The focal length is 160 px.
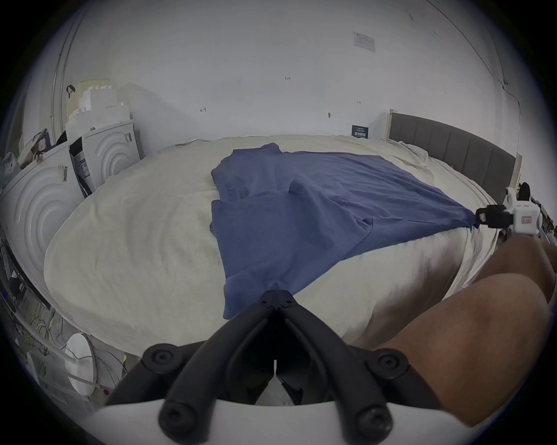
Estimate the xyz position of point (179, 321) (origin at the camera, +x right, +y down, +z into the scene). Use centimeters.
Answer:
(-10.6, 10.6, 13.4)

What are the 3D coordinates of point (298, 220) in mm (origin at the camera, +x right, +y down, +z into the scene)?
(27, -3, 230)

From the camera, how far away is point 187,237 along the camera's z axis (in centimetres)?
22.1

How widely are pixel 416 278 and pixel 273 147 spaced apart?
1.848ft

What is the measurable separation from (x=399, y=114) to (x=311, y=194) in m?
1.447

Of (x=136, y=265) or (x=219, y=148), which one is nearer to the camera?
(x=136, y=265)

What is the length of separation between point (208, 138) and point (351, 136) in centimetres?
116.5

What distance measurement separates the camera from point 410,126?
83.9cm

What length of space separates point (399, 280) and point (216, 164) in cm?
55.0

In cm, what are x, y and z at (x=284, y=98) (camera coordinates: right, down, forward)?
(3.9, -92.4, 99.1)

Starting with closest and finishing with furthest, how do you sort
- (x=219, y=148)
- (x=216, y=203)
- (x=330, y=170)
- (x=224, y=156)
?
(x=216, y=203), (x=330, y=170), (x=224, y=156), (x=219, y=148)

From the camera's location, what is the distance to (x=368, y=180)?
38.7 cm

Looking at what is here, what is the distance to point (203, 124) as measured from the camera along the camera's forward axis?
1024mm

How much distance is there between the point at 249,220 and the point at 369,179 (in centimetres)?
35.1

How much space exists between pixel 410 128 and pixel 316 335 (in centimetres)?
146.9

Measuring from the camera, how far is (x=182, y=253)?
199 millimetres

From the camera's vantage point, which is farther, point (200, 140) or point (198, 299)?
point (200, 140)

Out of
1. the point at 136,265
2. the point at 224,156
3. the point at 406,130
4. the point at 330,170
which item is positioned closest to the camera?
the point at 136,265

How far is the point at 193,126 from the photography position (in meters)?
1.015

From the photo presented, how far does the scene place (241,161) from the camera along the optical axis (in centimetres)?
46.0

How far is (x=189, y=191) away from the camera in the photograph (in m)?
0.340

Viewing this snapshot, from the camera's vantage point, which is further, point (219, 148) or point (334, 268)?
point (219, 148)

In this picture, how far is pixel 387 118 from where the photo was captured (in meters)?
1.087
